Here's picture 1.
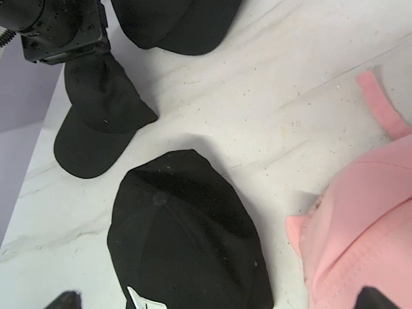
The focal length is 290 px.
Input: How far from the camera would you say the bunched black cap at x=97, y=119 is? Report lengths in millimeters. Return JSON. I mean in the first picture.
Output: {"result_mm": 425}
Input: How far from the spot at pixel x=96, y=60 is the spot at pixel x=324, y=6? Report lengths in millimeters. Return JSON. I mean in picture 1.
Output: {"result_mm": 310}
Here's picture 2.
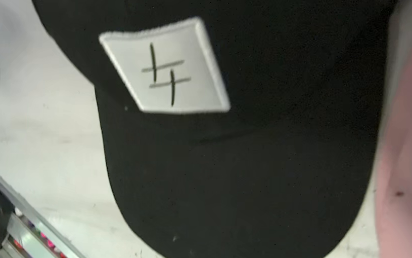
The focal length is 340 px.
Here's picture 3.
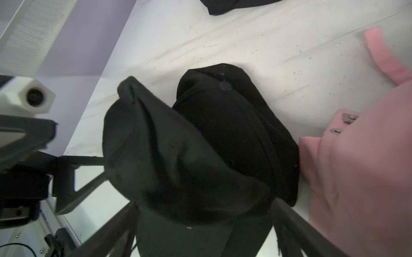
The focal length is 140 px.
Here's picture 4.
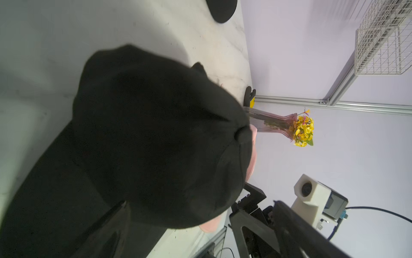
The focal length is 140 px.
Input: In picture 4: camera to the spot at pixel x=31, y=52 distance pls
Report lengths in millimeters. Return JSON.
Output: {"result_mm": 101}
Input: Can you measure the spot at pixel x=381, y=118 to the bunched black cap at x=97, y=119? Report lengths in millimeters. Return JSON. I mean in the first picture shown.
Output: {"result_mm": 360}
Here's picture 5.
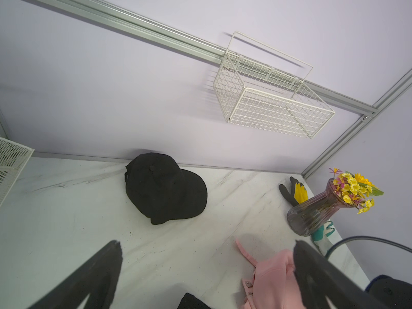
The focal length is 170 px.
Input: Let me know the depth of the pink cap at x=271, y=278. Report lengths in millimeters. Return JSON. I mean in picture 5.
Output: {"result_mm": 414}
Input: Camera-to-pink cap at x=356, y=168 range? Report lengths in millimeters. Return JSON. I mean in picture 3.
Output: {"result_mm": 100}
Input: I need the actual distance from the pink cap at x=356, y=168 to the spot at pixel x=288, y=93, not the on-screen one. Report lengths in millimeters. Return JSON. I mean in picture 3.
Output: {"result_mm": 129}
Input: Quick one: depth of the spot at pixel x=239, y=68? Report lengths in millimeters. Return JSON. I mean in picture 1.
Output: {"result_mm": 383}
